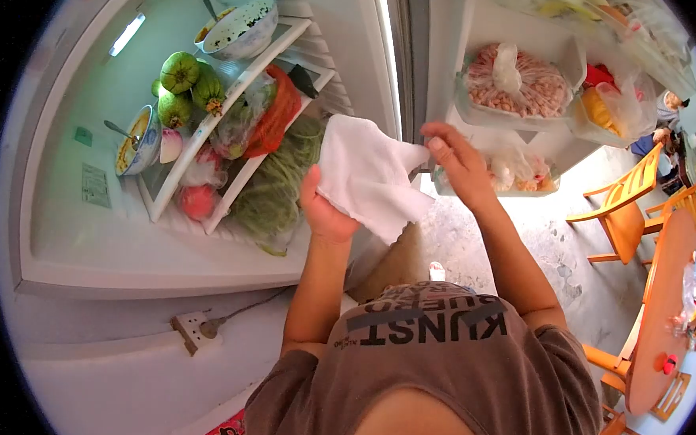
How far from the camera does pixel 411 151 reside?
293mm

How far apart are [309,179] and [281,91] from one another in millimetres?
229

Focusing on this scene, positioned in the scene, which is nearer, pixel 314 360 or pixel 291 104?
pixel 314 360

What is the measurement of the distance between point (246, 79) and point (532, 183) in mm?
758

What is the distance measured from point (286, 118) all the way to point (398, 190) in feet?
0.865

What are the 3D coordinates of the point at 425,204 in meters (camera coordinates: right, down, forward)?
(0.093, -0.016, 0.288)

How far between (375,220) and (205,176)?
30.5 centimetres

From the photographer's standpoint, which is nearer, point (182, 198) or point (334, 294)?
point (334, 294)

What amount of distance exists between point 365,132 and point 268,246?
438 millimetres

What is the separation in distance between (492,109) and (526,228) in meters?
1.428

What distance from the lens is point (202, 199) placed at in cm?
39.9

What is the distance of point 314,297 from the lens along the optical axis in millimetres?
358

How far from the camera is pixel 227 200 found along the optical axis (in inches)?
17.40

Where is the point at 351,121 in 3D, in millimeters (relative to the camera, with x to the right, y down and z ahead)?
(3, -114, 277)

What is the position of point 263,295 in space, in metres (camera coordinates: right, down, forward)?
(-0.229, 0.206, 0.608)

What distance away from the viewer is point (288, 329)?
37.6 cm

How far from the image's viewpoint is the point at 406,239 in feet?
4.744

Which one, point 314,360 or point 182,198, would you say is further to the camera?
point 182,198

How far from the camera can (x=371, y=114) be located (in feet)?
1.819

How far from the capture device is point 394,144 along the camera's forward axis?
26.9 cm

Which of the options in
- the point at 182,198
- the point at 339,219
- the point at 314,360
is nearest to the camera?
the point at 314,360

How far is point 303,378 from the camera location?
0.769 feet

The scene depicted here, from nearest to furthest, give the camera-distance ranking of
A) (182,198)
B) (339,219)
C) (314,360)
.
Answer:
1. (314,360)
2. (339,219)
3. (182,198)
